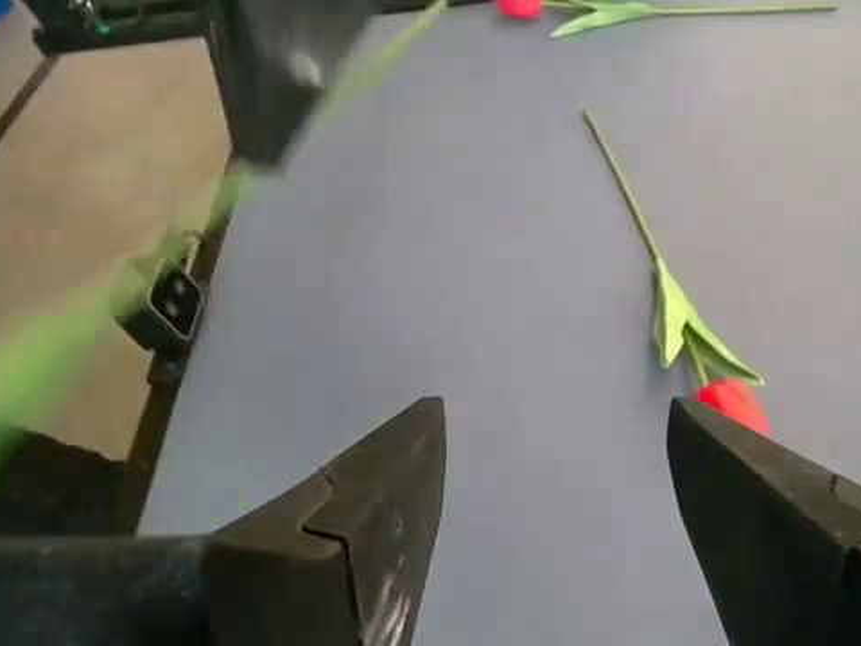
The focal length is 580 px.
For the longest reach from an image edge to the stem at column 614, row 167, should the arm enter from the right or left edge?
Left.
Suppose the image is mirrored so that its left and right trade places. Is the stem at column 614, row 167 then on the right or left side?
Left.
